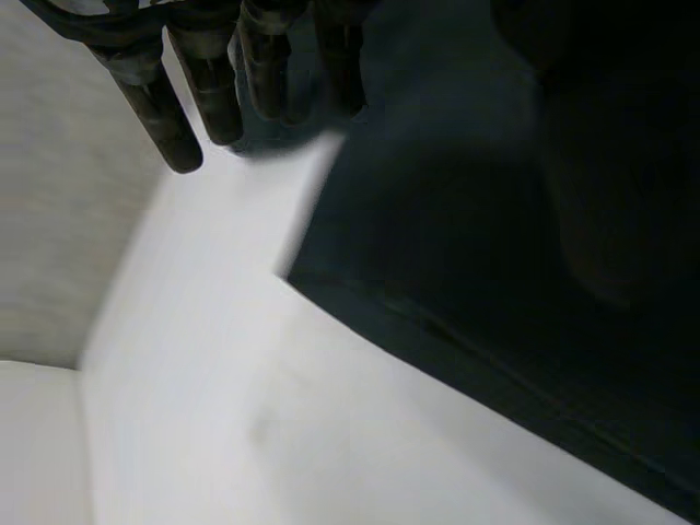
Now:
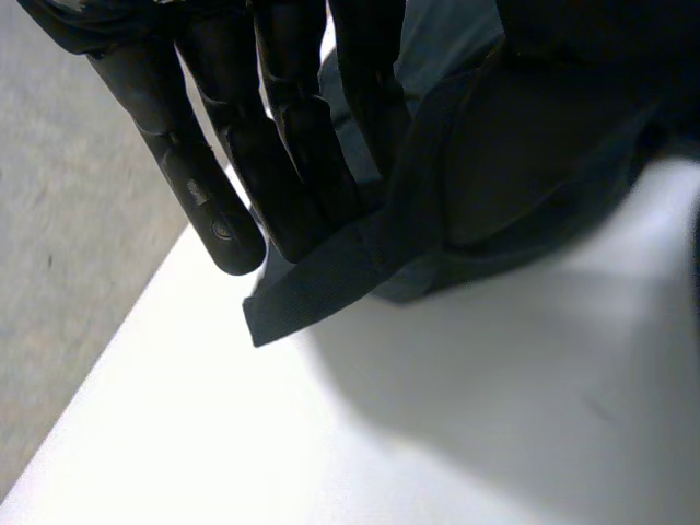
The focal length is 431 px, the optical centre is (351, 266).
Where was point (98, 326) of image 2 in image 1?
[137, 202]
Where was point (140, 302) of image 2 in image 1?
[162, 184]
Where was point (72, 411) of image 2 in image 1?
[131, 258]
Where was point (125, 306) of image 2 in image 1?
[152, 187]
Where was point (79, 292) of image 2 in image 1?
[120, 179]
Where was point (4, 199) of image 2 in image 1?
[59, 115]
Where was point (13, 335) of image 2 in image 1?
[84, 209]
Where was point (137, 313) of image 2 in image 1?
[161, 191]
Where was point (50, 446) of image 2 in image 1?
[122, 279]
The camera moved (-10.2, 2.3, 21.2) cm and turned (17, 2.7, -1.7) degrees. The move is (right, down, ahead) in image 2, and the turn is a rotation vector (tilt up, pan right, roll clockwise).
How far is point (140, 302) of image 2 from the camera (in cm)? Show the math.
Same point in image 1: (162, 184)
Lens distortion: small
Corrected for the turn = (162, 184) rotated by (-17, -2.7, 1.7) degrees = (141, 307)
Parallax in y = 307 - 302 = 5 px, too small to triangulate
Estimated depth ≈ 51.8 cm
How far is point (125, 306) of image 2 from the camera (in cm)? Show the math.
Same point in image 1: (152, 187)
Lens distortion: small
Corrected for the turn = (152, 187) rotated by (-17, -2.7, 1.7) degrees = (130, 309)
Parallax in x = 130 - 125 = 5 px, too small to triangulate
Estimated depth ≈ 51.6 cm
